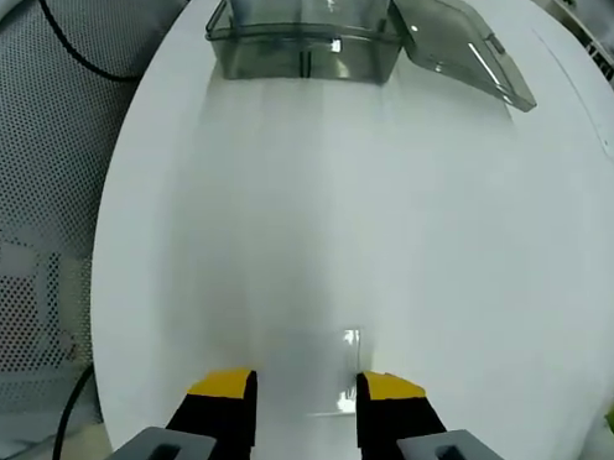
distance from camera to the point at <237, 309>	121 mm
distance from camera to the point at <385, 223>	132 mm
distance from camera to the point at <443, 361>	115 mm
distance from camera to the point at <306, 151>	141 mm
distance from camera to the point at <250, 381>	89 mm
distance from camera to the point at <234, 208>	133 mm
